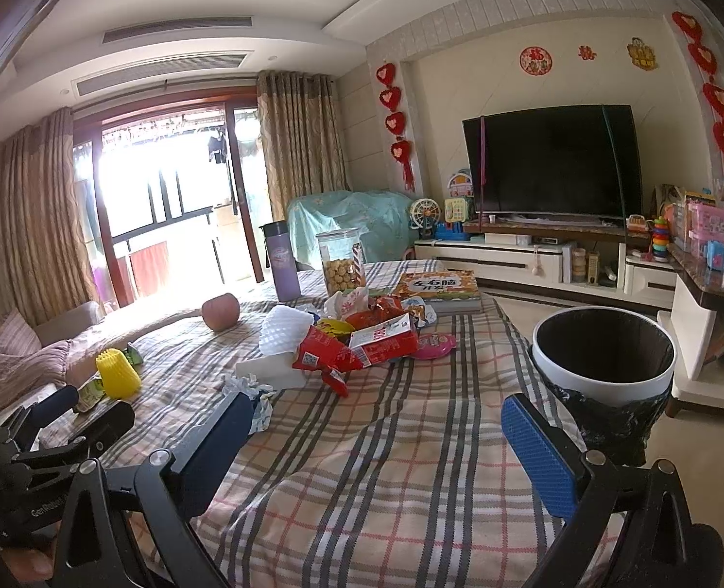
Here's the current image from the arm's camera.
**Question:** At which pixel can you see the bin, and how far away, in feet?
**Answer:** x=604, y=358, 1 ft

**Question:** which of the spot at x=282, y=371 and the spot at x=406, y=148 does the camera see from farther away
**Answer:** The spot at x=406, y=148.

